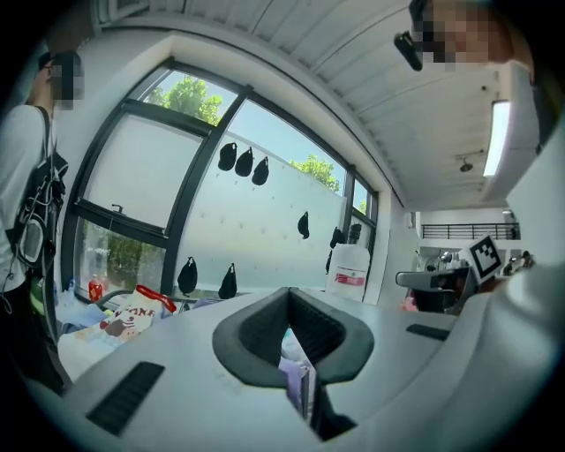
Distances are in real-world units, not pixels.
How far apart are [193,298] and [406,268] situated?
102.04 inches

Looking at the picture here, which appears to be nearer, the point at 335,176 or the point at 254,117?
the point at 254,117

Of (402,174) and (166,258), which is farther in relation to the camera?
(402,174)

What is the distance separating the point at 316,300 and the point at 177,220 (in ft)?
3.054

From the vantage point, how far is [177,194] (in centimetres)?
73.2

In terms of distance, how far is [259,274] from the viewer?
1096 mm

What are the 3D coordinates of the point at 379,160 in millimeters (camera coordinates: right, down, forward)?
(1384, -968, 1649)

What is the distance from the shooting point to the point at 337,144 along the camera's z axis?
1.517 metres

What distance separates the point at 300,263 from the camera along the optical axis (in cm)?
133.4

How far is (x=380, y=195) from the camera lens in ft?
7.291

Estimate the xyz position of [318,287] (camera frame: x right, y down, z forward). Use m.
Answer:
(0.374, 0.747, 1.476)

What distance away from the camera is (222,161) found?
0.918 m

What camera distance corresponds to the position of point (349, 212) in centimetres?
168.2

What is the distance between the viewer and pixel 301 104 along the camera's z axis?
108.7 centimetres

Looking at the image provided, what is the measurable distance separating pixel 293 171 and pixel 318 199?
426 mm

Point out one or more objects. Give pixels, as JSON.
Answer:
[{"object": "purple sweatshirt", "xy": [291, 372]}]

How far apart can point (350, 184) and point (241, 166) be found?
1.482 meters

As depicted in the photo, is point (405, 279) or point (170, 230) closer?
point (405, 279)
